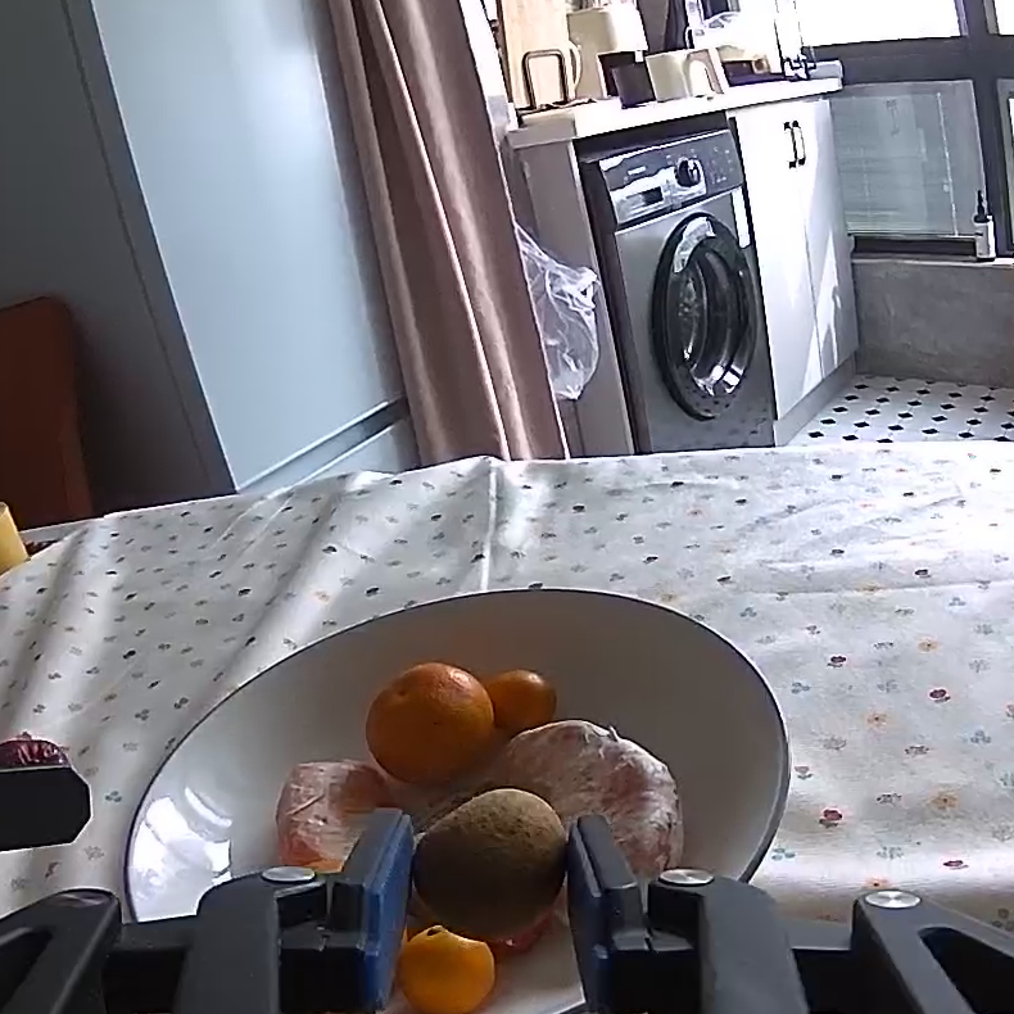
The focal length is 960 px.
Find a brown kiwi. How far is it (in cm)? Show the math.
Position in the image: (489, 863)
Edge pixels: (466, 935), (514, 789)
Apparent size = √((514 − 466)² + (935 − 789)²) = 154 px
Actual size ≈ 2.2 cm
Depth = focal length × actual size / apparent size = 960 × 2.2 / 154 = 13.7 cm
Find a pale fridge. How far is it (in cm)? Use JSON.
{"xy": [162, 182], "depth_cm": 98.3}
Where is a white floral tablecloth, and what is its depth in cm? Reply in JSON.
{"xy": [983, 632], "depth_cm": 33.8}
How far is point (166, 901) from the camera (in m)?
0.26
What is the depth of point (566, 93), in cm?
166.4
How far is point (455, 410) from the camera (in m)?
1.37
